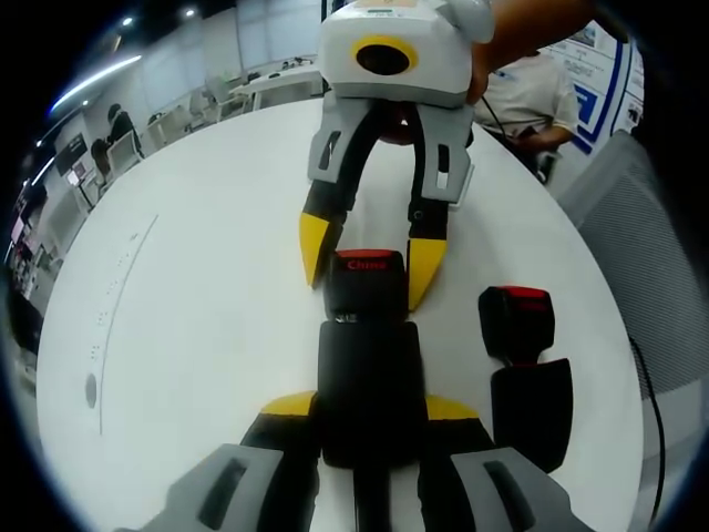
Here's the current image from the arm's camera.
Q1. Which is more close to camera, pixel 255,125 or pixel 563,227?
A1. Pixel 563,227

Q2. Which is more close to camera, pixel 226,129 or pixel 266,210?
A2. Pixel 266,210

Q3. Which is more close to camera, pixel 527,185 or pixel 506,266?
A3. Pixel 506,266

Q4. What's the distance to pixel 442,149 from the camera position?
A4. 11.4 cm

Q5. Kindly provide the distance between pixel 255,125 and pixel 442,149.
A5. 46.9 cm

